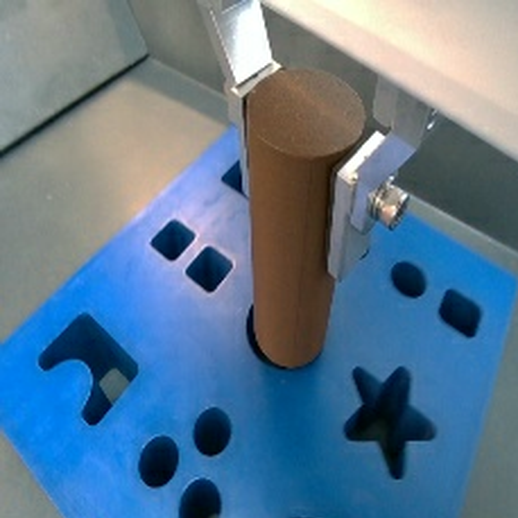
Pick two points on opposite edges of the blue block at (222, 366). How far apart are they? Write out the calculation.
Real size ≈ 24.6 cm
Edge pixels: (32, 316), (478, 435)
Apparent size = √((478 − 32)² + (435 − 316)²) = 462 px
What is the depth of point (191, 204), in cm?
24.7
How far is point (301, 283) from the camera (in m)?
0.142
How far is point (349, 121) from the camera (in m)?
0.117
